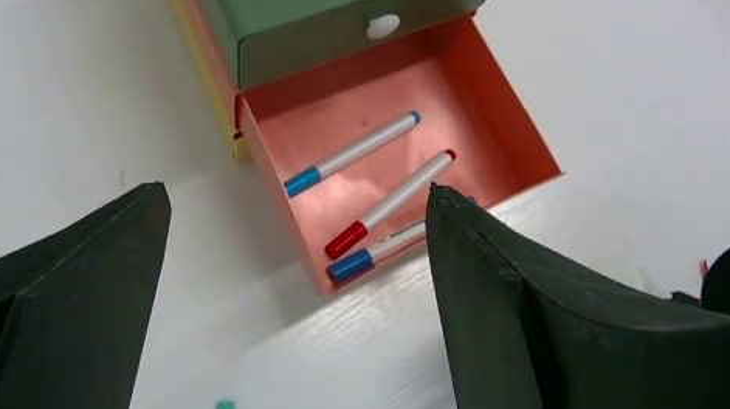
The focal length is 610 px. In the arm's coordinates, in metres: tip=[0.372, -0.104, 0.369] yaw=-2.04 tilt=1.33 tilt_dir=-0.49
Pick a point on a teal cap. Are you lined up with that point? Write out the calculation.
Teal cap: pixel (225, 408)
Going straight down, the gripper lands at: (262, 348)
Offset right in the image ≈ -0.026 m
Offset up in the image ≈ -0.042 m
Image right, in the arm's axes = (cos(yaw), sin(yaw)) = (cos(-2.04), sin(-2.04)) = (-0.452, -0.892)
Image up, in the arm's axes = (-sin(yaw), cos(yaw)) = (0.892, -0.452)
Move = offset right × image right + offset up × image up = -0.026 × (-0.452, -0.892) + (-0.042) × (0.892, -0.452) = (-0.026, 0.042) m
New position = tip + move = (0.372, -0.104) + (-0.026, 0.042) = (0.346, -0.062) m
Distance to move = √((-0.026)² + 0.042²) = 0.049 m
Lined up (within 0.02 m)? 0.049 ≥ 0.02, so no
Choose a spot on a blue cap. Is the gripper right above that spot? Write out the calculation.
Blue cap: pixel (360, 261)
Going straight down, the gripper lands at: (262, 348)
Offset right in the image ≈ 0.065 m
Offset up in the image ≈ 0.050 m
Image right, in the arm's axes = (cos(yaw), sin(yaw)) = (cos(-2.04), sin(-2.04)) = (-0.452, -0.892)
Image up, in the arm's axes = (-sin(yaw), cos(yaw)) = (0.892, -0.452)
Move = offset right × image right + offset up × image up = 0.065 × (-0.452, -0.892) + 0.050 × (0.892, -0.452) = (0.015, -0.081) m
New position = tip + move = (0.372, -0.104) + (0.015, -0.081) = (0.387, -0.185) m
Distance to move = √(0.015² + (-0.081)²) = 0.082 m
Lined up (within 0.02 m)? 0.082 ≥ 0.02, so no
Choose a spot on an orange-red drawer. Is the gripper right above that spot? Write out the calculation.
Orange-red drawer: pixel (442, 73)
Going straight down, the gripper lands at: (262, 348)
Offset right in the image ≈ 0.138 m
Offset up in the image ≈ 0.202 m
Image right, in the arm's axes = (cos(yaw), sin(yaw)) = (cos(-2.04), sin(-2.04)) = (-0.452, -0.892)
Image up, in the arm's axes = (-sin(yaw), cos(yaw)) = (0.892, -0.452)
Move = offset right × image right + offset up × image up = 0.138 × (-0.452, -0.892) + 0.202 × (0.892, -0.452) = (0.118, -0.214) m
New position = tip + move = (0.372, -0.104) + (0.118, -0.214) = (0.490, -0.318) m
Distance to move = √(0.118² + (-0.214)²) = 0.244 m
Lined up (within 0.02 m)? 0.244 ≥ 0.02, so no
